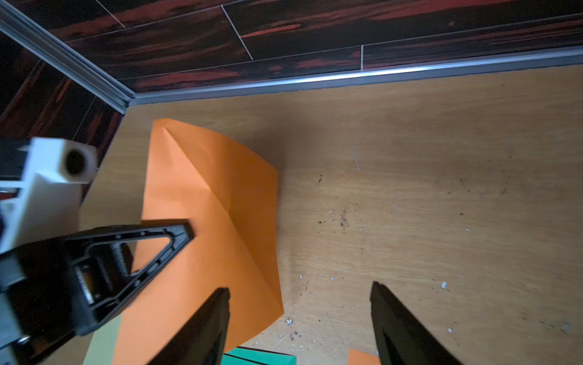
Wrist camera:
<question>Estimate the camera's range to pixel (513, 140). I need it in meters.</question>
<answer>Approx. 0.290 meters.</answer>
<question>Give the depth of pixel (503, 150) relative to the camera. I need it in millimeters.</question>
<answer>Approx. 289 millimeters.</answer>
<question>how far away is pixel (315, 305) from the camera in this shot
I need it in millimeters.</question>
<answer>Approx. 286 millimeters.</answer>
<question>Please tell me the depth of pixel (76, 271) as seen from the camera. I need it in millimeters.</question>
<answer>Approx. 136 millimeters.</answer>
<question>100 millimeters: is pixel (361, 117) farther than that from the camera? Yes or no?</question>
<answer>Yes.</answer>
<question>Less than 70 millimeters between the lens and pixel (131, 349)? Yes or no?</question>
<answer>No.</answer>
